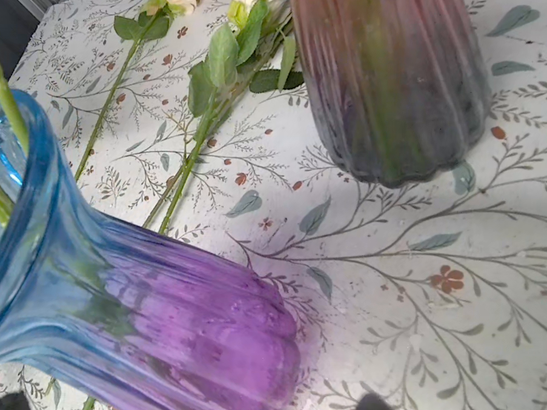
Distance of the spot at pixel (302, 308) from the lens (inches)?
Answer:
About 11.5 inches
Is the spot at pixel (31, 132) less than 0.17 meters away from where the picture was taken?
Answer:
Yes
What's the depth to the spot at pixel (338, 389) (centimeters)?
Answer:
About 26.3 centimeters
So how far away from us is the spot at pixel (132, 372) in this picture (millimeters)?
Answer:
About 168 millimeters
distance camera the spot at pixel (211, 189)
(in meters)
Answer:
About 0.364 meters
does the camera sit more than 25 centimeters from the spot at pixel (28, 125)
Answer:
No
